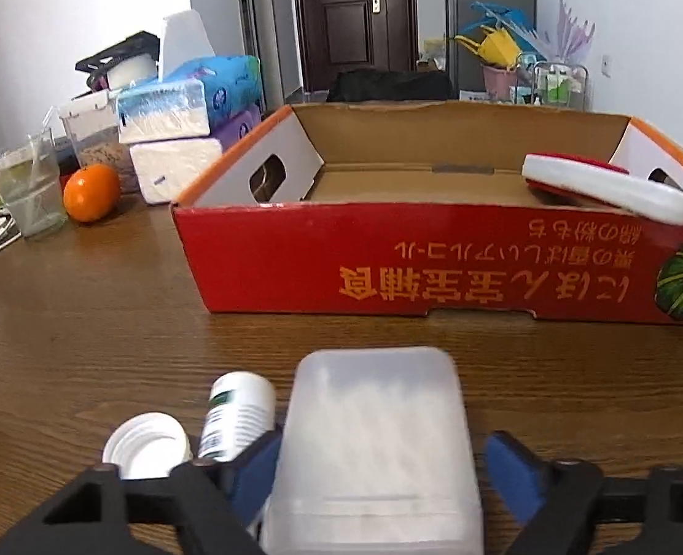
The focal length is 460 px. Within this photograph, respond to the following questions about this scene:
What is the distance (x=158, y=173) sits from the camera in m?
0.415

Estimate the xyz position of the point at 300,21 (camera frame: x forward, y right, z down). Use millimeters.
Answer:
(4138, -471, -2599)

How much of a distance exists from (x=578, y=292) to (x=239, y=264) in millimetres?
180

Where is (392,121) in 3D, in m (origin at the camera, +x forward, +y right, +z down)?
(0.406, 0.045, -0.144)

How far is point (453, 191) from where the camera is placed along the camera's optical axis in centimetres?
38.1

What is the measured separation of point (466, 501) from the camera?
4.71 inches

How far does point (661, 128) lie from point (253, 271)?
1.395 metres

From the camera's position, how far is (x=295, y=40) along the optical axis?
4183mm

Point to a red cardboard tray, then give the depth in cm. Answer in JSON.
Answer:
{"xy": [470, 267], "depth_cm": 22.0}

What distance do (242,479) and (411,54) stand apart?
15.547ft

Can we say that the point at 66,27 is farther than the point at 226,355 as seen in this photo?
Yes

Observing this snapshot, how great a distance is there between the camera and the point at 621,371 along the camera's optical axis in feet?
0.644

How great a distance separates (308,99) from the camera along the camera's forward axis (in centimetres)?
423.2

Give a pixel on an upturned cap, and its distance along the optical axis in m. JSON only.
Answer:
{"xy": [147, 455], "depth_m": 0.171}

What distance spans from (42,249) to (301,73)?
14.857 ft

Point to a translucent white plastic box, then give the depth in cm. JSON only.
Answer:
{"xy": [378, 452], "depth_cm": 13.4}

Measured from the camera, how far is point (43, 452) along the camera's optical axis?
19.2cm

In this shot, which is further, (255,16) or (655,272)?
(255,16)

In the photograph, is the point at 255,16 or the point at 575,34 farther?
the point at 255,16

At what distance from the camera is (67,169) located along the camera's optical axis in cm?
48.4

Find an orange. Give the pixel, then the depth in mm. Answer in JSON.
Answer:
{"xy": [90, 192], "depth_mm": 410}

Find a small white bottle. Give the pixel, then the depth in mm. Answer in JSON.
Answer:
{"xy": [239, 415], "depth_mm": 169}
